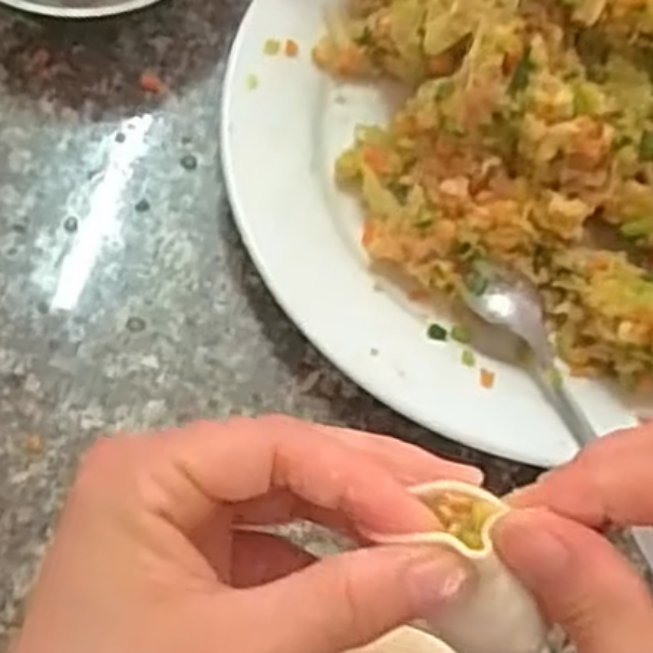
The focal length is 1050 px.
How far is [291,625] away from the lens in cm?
22.3

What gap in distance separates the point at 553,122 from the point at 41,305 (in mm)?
189

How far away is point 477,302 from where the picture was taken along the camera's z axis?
0.369m

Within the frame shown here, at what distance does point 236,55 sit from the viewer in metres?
0.388

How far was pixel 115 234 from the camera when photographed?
387 millimetres

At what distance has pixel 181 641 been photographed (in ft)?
0.726

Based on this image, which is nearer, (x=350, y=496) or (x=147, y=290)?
(x=350, y=496)

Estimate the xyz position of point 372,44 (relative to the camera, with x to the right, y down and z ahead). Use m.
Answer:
(0.017, -0.107, 0.402)

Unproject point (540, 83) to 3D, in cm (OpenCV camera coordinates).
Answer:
(7.0, -8.1, 35.5)

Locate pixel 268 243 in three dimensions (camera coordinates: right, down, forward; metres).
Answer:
(-0.021, -0.029, 0.367)

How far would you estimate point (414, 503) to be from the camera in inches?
9.34

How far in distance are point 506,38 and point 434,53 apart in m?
0.026

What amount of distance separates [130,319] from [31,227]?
5.2 cm

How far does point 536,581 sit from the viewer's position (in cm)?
22.8

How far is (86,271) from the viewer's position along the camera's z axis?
14.98 inches

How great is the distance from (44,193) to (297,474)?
7.97 inches

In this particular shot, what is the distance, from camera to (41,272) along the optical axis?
378 millimetres

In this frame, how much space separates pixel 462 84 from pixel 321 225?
6.9 centimetres

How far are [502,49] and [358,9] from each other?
0.074 metres
